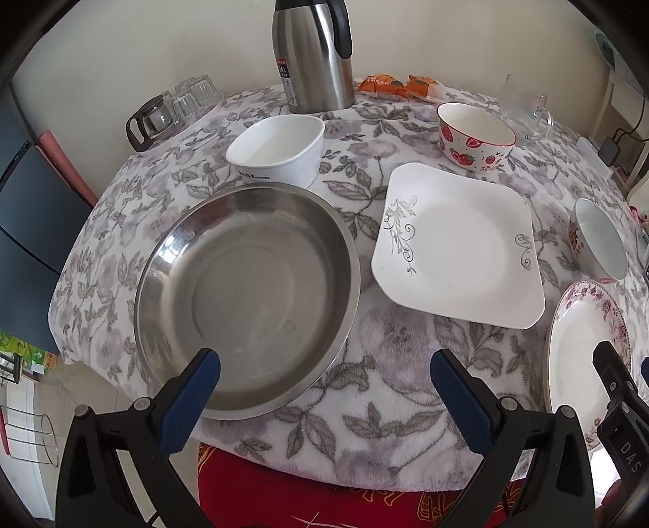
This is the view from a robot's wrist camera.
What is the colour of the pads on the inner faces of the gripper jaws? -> Dark blue
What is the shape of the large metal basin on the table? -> The large metal basin is round.
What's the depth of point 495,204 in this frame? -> 9 inches
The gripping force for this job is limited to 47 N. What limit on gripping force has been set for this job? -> 47 N
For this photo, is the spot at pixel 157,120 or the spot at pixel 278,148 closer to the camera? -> the spot at pixel 278,148
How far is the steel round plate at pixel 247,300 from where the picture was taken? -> 9 inches
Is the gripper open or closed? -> Open
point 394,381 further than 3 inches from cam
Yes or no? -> yes
